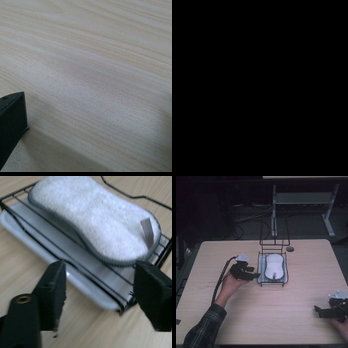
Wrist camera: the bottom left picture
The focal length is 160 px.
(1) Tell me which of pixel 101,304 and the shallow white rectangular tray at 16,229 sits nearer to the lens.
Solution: Pixel 101,304
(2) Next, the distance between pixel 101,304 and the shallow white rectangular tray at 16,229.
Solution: About 13.2 cm
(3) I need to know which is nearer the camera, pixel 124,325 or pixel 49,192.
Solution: Pixel 124,325
